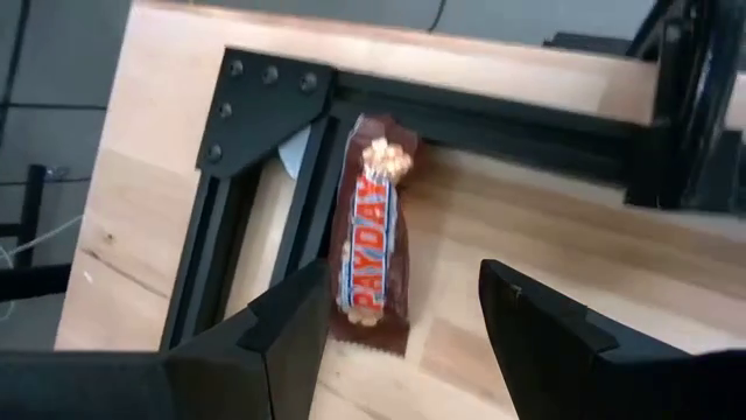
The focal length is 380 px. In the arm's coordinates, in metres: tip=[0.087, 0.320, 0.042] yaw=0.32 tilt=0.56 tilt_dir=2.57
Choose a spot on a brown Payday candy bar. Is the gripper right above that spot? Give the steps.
Brown Payday candy bar: pixel (373, 238)
Spot straight below the gripper: (445, 267)
Gap right in the picture ≈ -0.020 m
Gap up in the picture ≈ 0.012 m
Picture right, in the arm's axes = (cos(yaw), sin(yaw)) = (cos(0.32), sin(0.32)) = (0.949, 0.315)
Picture up, in the arm's axes = (-sin(yaw), cos(yaw)) = (-0.315, 0.949)
Move = gap right · picture right + gap up · picture up = -0.020 · (0.949, 0.315) + 0.012 · (-0.315, 0.949) = (-0.023, 0.005) m
Goal = tip + move = (0.087, 0.320) + (-0.023, 0.005) = (0.064, 0.325) m
Distance to move = √((-0.023)² + 0.005²) = 0.024 m
Lined up (within 0.02 m)? 0.024 ≥ 0.02, so no
